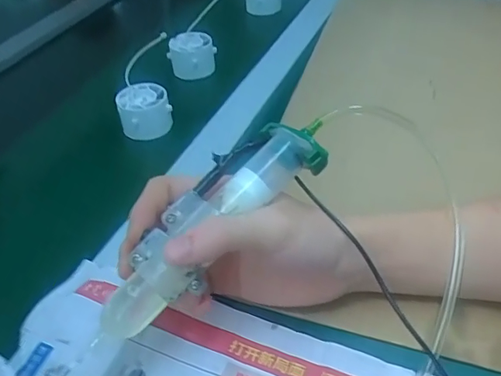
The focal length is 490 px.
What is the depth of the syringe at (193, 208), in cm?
28.3
